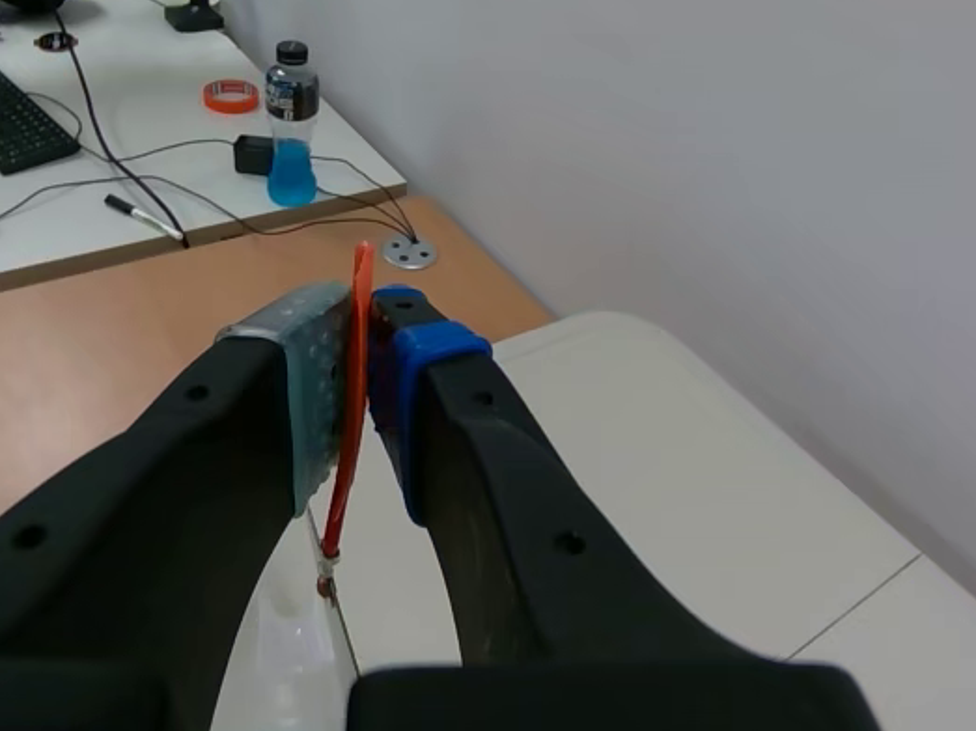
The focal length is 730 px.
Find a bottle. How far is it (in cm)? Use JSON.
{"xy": [292, 84], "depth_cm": 90.6}
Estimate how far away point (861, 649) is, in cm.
40.1
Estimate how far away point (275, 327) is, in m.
0.10
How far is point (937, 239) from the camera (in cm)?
52.5
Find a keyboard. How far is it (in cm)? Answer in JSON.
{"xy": [8, 127], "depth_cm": 105.4}
